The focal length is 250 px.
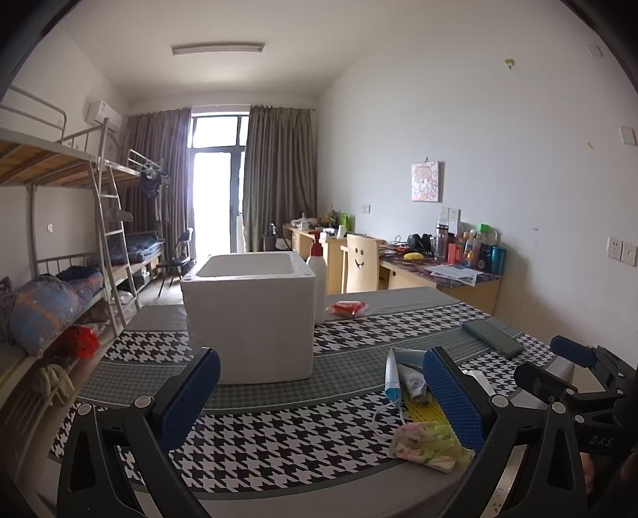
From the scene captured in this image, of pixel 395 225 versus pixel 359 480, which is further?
pixel 395 225

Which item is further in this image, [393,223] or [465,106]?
[393,223]

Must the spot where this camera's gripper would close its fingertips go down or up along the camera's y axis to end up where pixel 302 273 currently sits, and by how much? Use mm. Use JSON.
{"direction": "up", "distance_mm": 40}

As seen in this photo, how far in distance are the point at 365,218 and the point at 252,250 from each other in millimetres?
1973

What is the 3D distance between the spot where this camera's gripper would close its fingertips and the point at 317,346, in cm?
32.2

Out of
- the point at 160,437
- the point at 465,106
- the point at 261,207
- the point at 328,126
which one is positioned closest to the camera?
the point at 160,437

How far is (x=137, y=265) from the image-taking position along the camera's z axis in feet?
7.422

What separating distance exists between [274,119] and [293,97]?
21.65 inches

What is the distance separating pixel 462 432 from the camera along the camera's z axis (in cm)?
6.5

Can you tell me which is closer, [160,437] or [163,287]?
[160,437]

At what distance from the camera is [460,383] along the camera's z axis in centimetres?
7.5

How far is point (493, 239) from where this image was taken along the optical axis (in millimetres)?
1120

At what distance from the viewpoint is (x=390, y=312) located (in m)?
0.602

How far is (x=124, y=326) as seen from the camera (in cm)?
140.0

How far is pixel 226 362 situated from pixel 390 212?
2.039 meters

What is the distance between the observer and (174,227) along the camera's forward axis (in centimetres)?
320.6

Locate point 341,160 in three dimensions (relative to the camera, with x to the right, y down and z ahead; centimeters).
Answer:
(25.9, -151.4, 292.1)

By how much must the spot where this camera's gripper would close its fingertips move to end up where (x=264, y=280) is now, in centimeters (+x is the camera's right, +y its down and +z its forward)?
(-6.7, -3.2, 15.6)

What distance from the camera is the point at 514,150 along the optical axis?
872 millimetres

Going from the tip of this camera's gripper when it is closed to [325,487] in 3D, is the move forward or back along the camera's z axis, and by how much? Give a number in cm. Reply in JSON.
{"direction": "forward", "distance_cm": 4.2}

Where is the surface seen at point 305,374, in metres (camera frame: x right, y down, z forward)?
(-0.023, 0.141, 0.341)

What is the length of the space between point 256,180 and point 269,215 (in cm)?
60.5

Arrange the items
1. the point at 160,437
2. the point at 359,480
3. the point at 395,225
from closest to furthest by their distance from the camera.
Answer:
the point at 160,437, the point at 359,480, the point at 395,225

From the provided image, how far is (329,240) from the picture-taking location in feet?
6.540

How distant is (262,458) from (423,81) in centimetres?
224.1

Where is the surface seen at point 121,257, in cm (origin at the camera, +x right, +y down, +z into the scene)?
(-231.4, -23.5, 215.0)

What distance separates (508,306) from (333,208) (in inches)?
104.33
